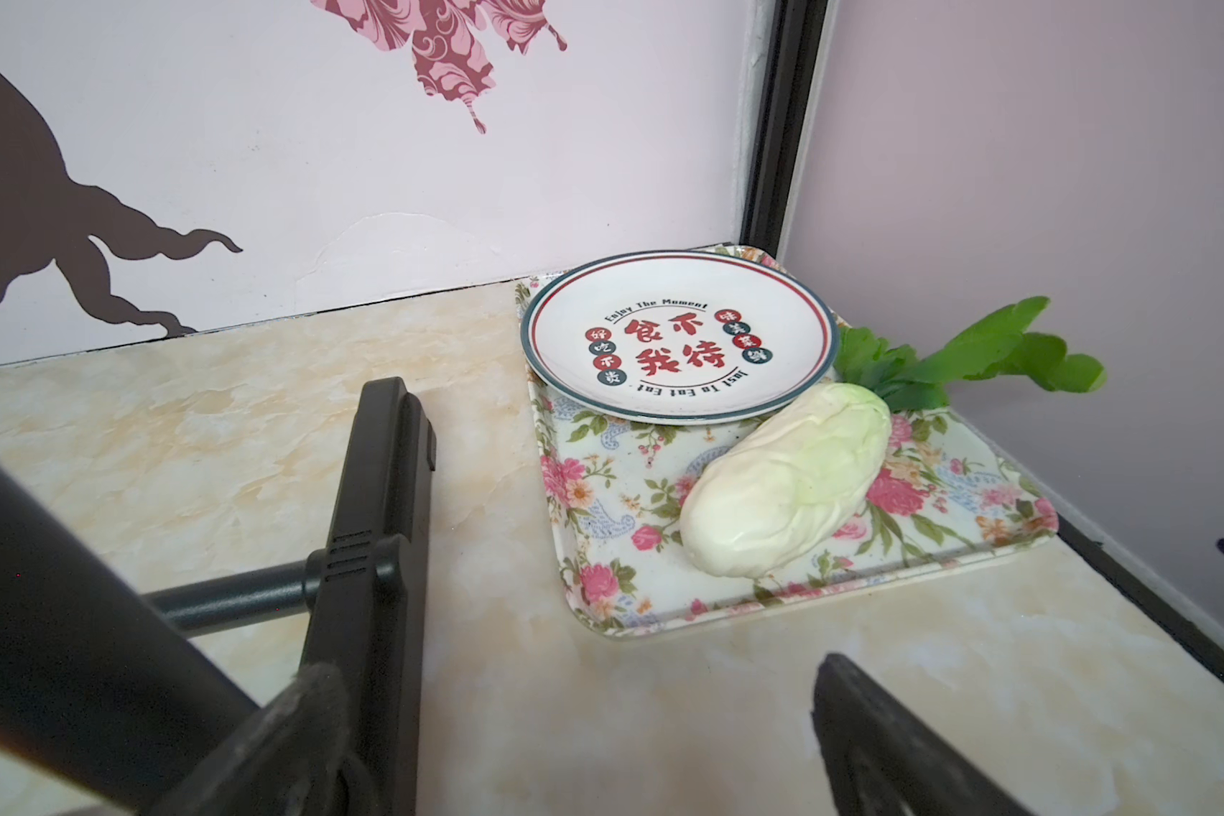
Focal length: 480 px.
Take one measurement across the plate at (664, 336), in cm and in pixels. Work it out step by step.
Physical span ≈ 21.3 cm
Edge pixels: (521, 338), (837, 338)
Apparent span = 837 - 521 = 316 px
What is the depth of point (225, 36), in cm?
35.7
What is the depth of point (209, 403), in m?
0.339
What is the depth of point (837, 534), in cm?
23.5
